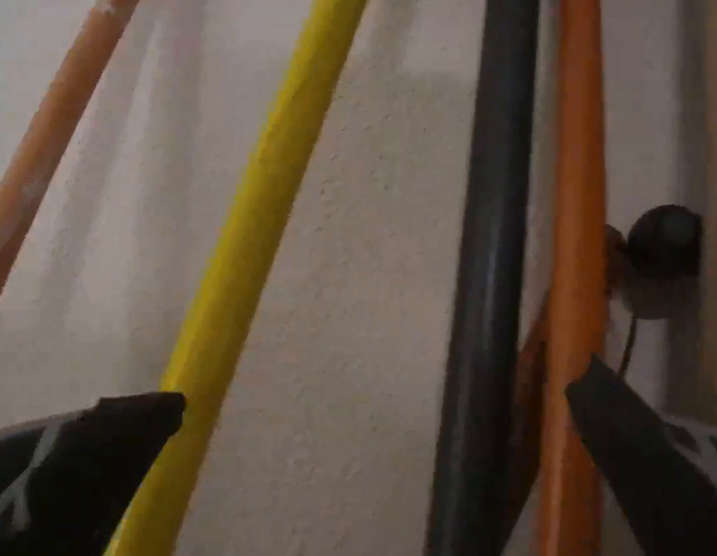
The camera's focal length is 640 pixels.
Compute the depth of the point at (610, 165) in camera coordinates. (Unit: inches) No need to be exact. Roughly 14 inches.
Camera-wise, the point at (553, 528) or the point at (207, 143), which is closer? The point at (553, 528).
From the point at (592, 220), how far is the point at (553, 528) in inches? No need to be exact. Roughly 5 inches.
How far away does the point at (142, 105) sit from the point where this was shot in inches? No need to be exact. Roughly 16 inches.
